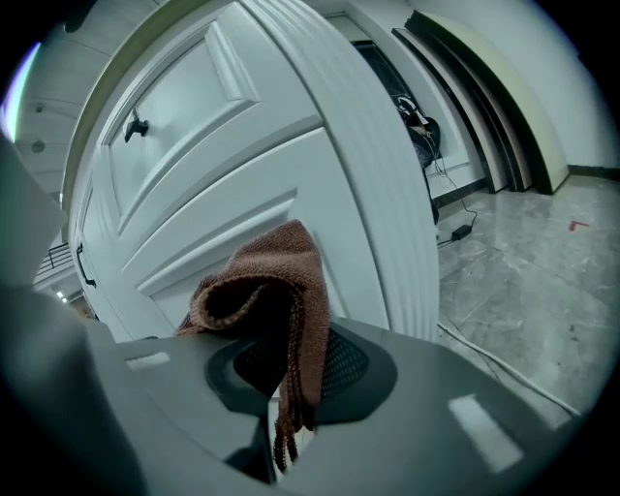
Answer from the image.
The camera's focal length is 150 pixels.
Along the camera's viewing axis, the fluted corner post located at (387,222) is 0.086 m out.
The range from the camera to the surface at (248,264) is 0.084 m.
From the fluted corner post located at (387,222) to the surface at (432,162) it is 1.290 m.
